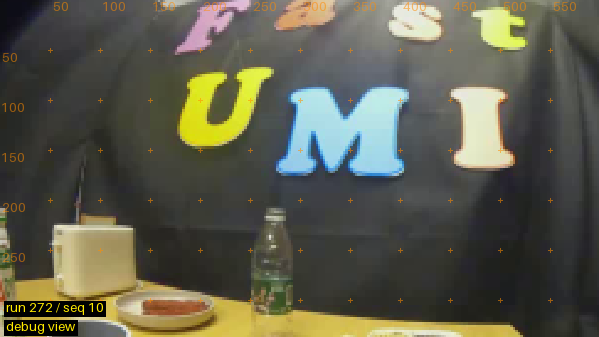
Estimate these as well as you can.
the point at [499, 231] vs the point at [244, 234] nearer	point at [499, 231]
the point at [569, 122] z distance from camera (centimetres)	64
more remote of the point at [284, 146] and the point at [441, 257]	point at [284, 146]
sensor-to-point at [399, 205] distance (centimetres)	76
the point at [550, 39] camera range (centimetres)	78
